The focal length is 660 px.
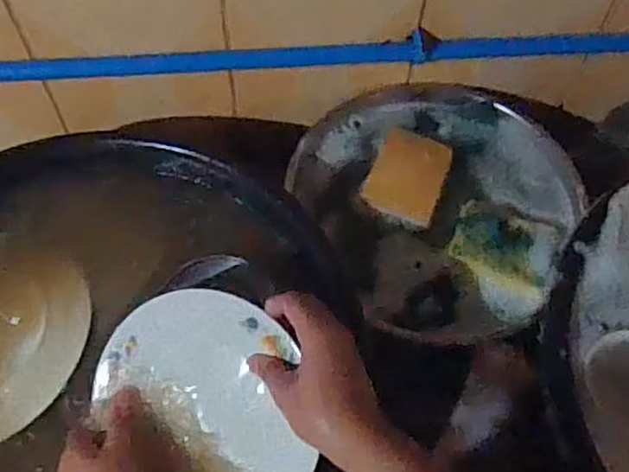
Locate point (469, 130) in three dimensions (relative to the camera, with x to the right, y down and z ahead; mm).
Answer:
(172, -117, 726)

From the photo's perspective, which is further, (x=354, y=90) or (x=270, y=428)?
(x=354, y=90)

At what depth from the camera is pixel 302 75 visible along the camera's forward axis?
72.7cm

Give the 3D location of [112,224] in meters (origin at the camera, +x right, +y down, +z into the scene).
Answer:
(-0.196, -0.011, 0.638)

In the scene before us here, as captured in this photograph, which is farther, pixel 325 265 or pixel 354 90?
pixel 354 90

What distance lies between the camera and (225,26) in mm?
652

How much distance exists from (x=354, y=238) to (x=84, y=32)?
340 mm

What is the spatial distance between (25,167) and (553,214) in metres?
0.54

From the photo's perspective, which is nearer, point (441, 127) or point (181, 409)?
point (181, 409)

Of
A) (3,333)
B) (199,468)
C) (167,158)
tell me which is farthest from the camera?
(167,158)

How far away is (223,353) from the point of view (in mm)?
554

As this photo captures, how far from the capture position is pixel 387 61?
2.313 feet

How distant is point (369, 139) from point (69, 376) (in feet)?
1.31

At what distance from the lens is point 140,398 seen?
1.779ft

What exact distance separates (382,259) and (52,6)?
401 millimetres

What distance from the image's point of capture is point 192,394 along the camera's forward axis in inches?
21.56

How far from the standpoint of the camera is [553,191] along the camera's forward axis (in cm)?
68.9

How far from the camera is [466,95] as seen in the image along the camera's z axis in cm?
73.5

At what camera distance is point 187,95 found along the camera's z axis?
742 millimetres

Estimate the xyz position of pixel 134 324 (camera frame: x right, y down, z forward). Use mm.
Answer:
(-153, 75, 557)

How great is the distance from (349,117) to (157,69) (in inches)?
8.42

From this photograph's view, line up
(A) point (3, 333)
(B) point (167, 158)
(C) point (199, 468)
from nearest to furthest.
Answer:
1. (C) point (199, 468)
2. (A) point (3, 333)
3. (B) point (167, 158)

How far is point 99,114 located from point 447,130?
386mm
